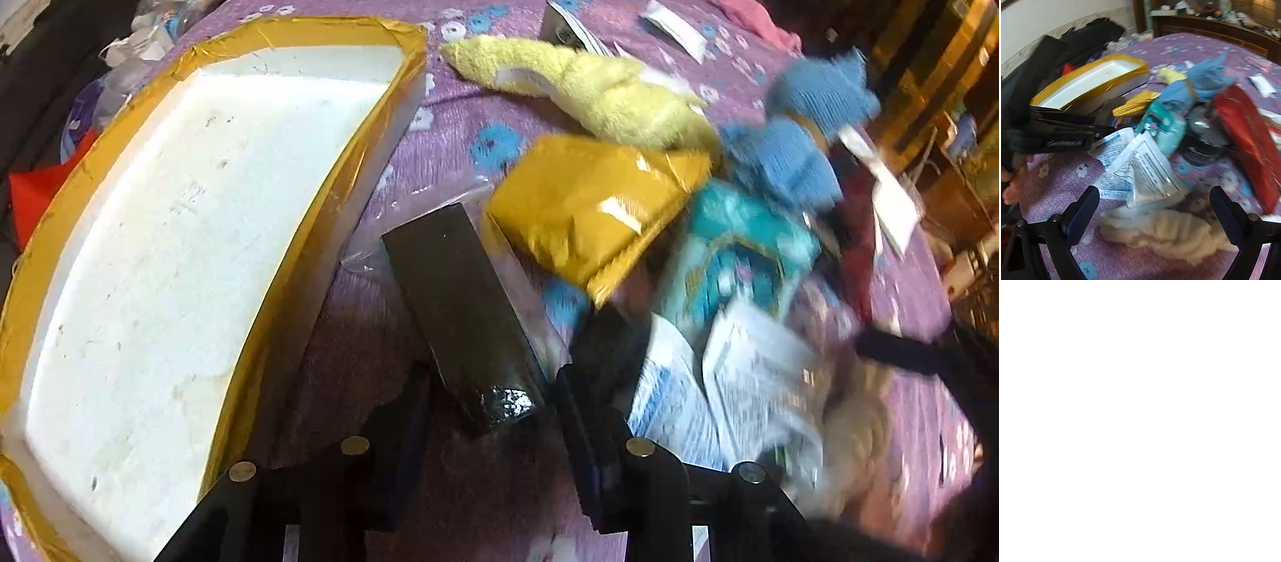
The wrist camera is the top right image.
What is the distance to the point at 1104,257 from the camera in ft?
0.369

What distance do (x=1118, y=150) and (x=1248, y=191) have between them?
0.165 meters

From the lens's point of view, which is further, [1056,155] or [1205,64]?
[1056,155]

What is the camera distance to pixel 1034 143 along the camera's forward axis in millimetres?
91

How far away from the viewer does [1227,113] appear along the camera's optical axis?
0.104m

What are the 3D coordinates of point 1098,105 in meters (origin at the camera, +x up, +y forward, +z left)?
(0.067, 0.261, 0.081)

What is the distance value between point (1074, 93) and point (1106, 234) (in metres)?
0.328

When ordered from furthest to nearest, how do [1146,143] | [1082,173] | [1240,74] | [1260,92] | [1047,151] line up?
1. [1240,74]
2. [1260,92]
3. [1082,173]
4. [1146,143]
5. [1047,151]

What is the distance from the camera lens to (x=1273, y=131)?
127 mm

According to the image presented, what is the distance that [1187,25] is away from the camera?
90.4 centimetres

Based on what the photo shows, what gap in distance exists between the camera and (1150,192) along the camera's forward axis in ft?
0.424

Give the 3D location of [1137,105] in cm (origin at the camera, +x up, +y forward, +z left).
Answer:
(4.3, 17.6, 0.4)

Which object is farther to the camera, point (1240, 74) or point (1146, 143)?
point (1240, 74)

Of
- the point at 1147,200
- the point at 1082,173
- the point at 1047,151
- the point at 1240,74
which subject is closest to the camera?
the point at 1047,151

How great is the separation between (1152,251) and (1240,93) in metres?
0.190

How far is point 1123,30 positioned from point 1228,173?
159.6 cm

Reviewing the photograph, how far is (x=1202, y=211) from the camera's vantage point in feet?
0.421

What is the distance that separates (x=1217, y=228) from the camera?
11.4 cm

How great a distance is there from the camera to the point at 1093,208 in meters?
0.096

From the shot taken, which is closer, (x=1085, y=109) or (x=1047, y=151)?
(x=1047, y=151)

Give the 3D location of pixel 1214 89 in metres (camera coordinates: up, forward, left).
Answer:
(0.049, 0.117, -0.068)

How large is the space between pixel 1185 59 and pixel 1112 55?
0.701 feet

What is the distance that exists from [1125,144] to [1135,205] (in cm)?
7.3
